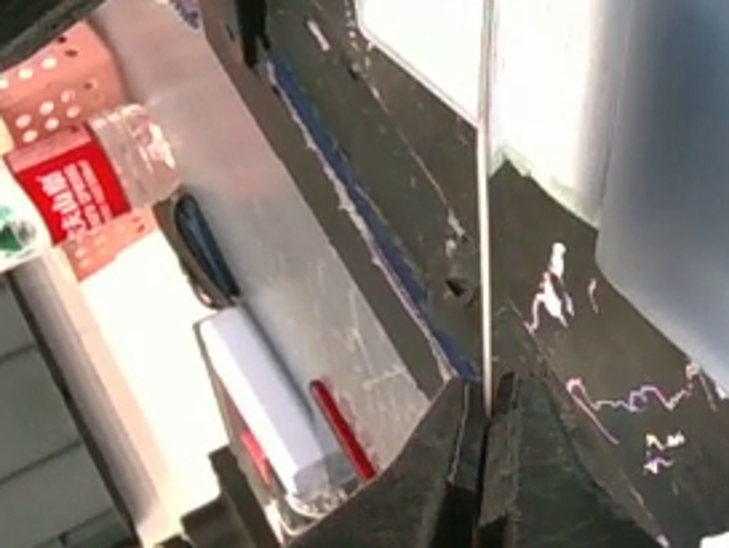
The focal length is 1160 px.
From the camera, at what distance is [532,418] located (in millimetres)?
120

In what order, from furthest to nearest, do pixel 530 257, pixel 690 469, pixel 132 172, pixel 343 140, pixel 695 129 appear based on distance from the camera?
pixel 132 172 > pixel 343 140 > pixel 530 257 > pixel 690 469 > pixel 695 129

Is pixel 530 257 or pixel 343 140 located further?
pixel 343 140

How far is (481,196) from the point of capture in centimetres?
25.7

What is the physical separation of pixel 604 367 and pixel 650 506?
1.42 inches

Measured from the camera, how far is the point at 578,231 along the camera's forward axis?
0.716 ft

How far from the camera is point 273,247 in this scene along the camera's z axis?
55.7 cm

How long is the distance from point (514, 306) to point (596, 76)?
4.30 inches

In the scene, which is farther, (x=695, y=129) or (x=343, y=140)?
(x=343, y=140)

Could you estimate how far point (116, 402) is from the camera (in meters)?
2.383

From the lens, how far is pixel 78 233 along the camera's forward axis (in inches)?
29.15

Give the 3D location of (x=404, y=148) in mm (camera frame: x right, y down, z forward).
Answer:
(11, -32, 299)

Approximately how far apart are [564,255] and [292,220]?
0.260 metres

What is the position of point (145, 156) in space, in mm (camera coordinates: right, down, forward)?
(-131, -73, 742)

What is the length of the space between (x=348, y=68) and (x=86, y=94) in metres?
0.481

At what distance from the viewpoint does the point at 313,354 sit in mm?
594

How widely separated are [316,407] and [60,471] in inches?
69.75

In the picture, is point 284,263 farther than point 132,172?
No

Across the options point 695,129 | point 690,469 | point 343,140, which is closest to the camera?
point 695,129

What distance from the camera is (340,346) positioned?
0.504 m

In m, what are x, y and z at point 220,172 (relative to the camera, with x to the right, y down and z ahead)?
(-0.070, -0.051, 0.603)

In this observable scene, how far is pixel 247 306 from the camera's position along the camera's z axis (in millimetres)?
765

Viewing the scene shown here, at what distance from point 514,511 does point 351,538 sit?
1.3 centimetres
